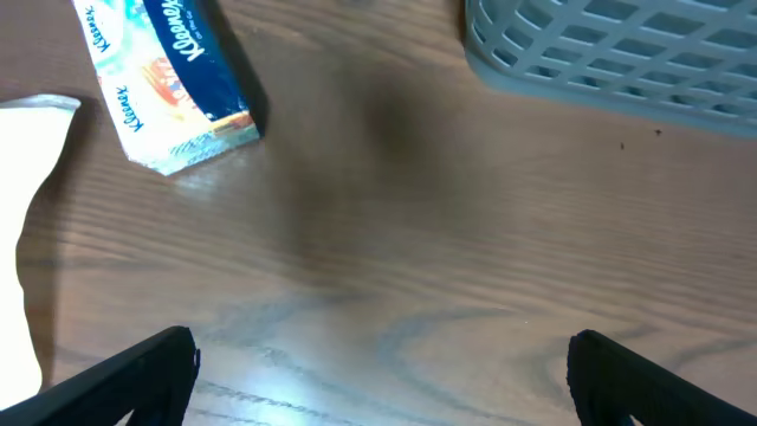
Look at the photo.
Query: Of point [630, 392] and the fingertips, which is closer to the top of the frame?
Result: The fingertips are nearer the top of the frame than point [630, 392].
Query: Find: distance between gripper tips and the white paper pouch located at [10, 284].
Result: 24.9 centimeters, roughly.
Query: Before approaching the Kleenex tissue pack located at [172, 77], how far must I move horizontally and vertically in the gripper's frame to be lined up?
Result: Move the gripper 12.4 centimeters to the left and 4.5 centimeters up.
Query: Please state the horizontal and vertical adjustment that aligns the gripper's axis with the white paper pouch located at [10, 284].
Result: The sideways and vertical offset from the gripper's axis to the white paper pouch located at [10, 284] is 21.5 centimeters to the left and 6.2 centimeters down.
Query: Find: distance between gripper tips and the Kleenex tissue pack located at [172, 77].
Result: 21.4 centimeters, roughly.
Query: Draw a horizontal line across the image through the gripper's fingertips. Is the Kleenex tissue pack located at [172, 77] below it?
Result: No.
